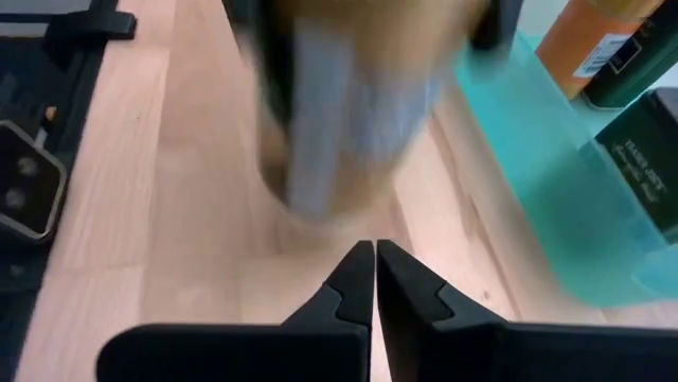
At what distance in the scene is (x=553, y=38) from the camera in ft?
0.79

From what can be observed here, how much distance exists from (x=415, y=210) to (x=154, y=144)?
164 millimetres

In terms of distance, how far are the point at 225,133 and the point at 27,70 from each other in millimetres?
147

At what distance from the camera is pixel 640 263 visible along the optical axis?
0.14 m

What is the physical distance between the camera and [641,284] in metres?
0.14

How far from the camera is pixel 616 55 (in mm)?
239

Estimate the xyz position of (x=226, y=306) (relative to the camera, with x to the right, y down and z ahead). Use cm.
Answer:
(-5.5, 5.4, 16.4)

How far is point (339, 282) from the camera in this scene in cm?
7.4

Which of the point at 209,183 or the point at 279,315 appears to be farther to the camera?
the point at 209,183

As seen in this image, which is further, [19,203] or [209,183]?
[209,183]

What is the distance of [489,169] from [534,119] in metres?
0.05

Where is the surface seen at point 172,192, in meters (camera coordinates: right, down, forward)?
(-0.096, 0.000, 0.193)

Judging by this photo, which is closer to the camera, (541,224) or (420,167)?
(541,224)

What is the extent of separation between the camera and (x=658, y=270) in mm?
135

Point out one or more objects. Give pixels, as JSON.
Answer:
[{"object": "blurred jar", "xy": [350, 106]}]

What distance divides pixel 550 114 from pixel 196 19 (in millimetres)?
269

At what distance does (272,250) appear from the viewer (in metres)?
0.18

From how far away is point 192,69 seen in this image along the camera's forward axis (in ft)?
0.81
